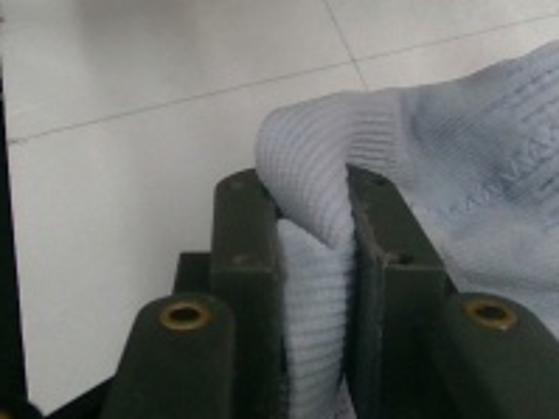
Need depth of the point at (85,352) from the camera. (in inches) 5.8in.
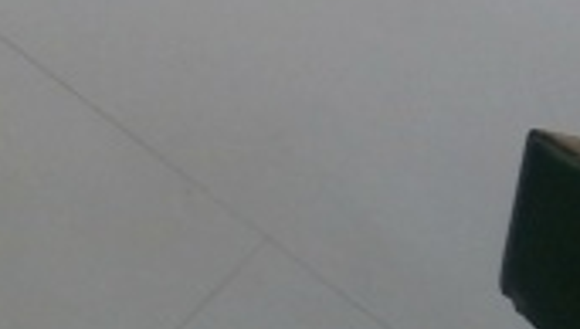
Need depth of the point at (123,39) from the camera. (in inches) 9.7in.
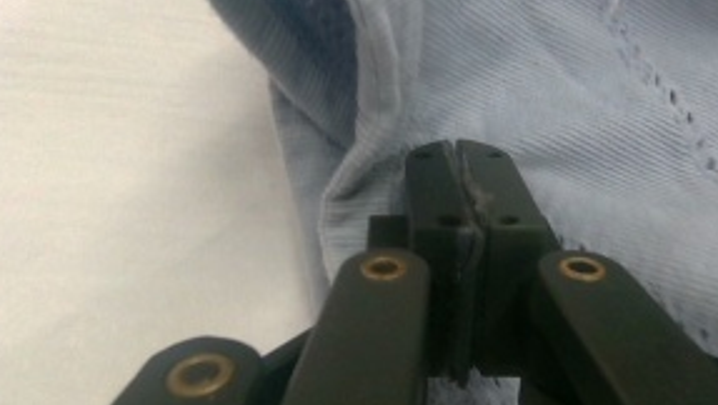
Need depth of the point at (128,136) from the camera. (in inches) 4.4in.
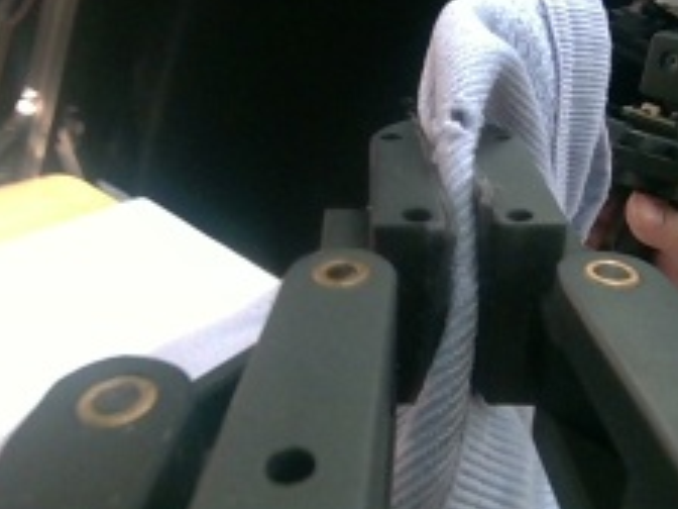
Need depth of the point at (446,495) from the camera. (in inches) 3.8in.
